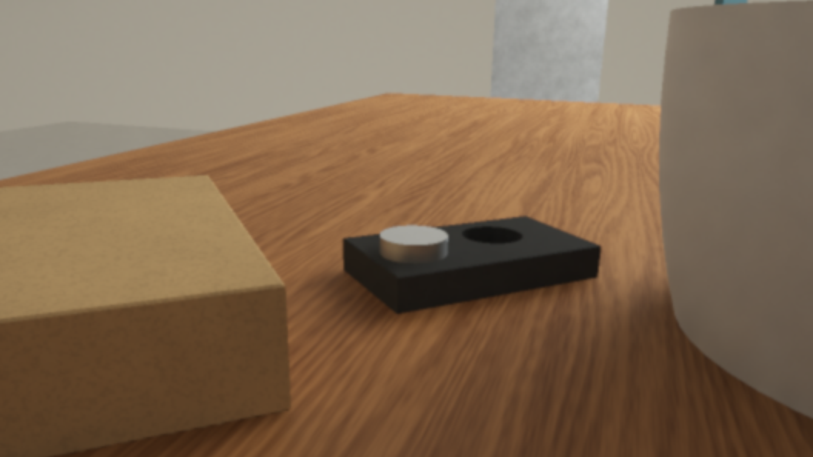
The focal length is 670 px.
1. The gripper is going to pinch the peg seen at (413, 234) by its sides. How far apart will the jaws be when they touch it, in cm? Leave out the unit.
3
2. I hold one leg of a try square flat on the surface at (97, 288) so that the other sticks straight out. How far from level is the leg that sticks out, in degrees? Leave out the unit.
90
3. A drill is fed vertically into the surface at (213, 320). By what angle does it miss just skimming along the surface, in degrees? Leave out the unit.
0
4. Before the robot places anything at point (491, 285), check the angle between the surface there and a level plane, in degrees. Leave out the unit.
90
